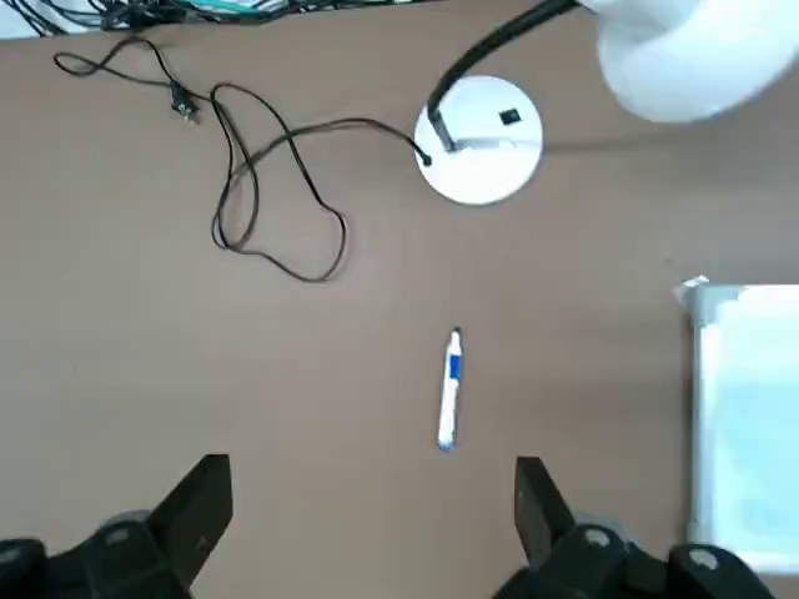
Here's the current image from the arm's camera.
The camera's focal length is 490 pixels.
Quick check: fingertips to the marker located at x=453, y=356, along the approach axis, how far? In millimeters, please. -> 384
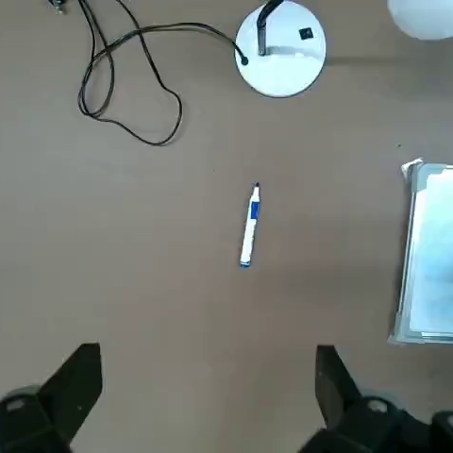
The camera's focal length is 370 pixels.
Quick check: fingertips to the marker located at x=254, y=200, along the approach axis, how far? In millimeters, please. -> 445
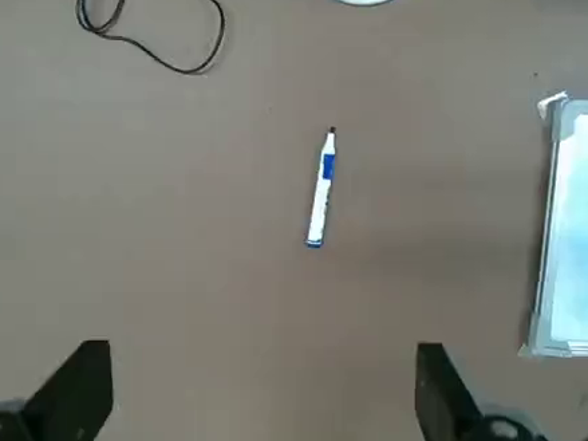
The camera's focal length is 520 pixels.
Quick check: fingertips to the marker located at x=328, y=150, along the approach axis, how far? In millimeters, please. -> 438
